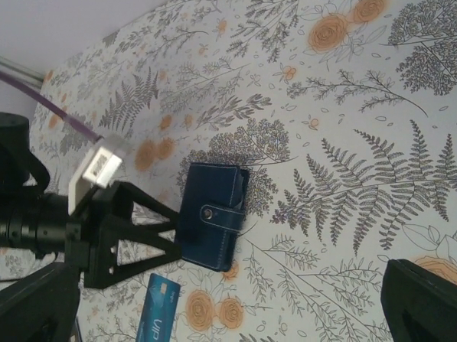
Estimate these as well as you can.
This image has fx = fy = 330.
[request] Moving the gripper 130 mm ahead, are its fingertips left short of the navy card holder at [212, 208]?
A: Yes
B: No
[reply] A
[request] For the navy card holder at [212, 208] to reach the teal credit card, which vertical direction in the image does it need to move?
A: up
B: down
[reply] B
[request] If the goal is to move the gripper away from the teal credit card, is the correct sideways direction left or right?
A: left
B: right
[reply] B
[request] So, are my fingers currently left of the navy card holder at [212, 208]?
A: Yes
B: No
[reply] B
